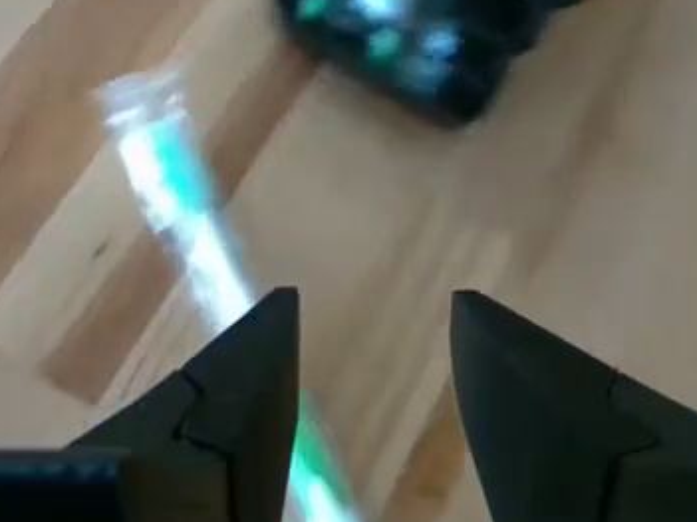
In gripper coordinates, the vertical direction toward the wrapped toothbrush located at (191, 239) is down.
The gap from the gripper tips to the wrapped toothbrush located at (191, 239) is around 0.109m.
